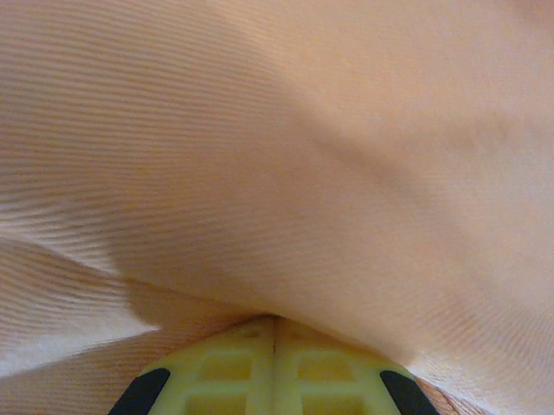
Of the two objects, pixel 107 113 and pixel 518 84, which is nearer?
pixel 107 113

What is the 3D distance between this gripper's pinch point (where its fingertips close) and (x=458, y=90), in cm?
9.7

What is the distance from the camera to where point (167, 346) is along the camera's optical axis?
8.7 cm

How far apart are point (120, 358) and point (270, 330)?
0.037m

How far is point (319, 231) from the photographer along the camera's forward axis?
82 mm

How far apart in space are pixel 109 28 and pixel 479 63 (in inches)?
4.51

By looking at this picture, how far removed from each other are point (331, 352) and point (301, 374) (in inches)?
0.40

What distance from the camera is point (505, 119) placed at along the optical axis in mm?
121

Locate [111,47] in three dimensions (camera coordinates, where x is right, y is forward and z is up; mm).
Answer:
(-33, 69, 33)

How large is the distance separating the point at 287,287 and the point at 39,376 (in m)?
0.058

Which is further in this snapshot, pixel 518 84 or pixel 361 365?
pixel 518 84

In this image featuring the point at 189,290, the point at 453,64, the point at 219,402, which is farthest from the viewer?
the point at 453,64

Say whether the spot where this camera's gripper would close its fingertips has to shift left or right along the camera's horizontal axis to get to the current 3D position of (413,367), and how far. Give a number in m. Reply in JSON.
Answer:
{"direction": "right", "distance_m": 0.034}

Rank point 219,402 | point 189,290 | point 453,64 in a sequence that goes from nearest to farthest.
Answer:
point 219,402 → point 189,290 → point 453,64

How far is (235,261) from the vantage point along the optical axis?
0.268 ft

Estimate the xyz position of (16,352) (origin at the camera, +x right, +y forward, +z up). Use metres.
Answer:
(-0.051, 0.068, -0.029)

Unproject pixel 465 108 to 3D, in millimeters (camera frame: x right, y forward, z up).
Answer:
(65, 113, 34)

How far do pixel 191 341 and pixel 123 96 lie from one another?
0.201ft

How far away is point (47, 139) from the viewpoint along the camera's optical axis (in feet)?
0.203

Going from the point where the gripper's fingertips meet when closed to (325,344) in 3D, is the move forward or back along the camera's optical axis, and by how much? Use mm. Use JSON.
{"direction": "back", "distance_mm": 20}

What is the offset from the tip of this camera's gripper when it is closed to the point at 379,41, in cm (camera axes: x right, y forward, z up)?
(3.1, 0.5, 8.4)

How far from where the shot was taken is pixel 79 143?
64mm

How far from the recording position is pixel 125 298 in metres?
0.077

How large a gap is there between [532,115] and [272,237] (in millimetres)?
115

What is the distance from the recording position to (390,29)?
0.328 ft

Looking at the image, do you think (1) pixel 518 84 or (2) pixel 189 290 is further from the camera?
(1) pixel 518 84

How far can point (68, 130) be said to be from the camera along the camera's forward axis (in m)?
0.063
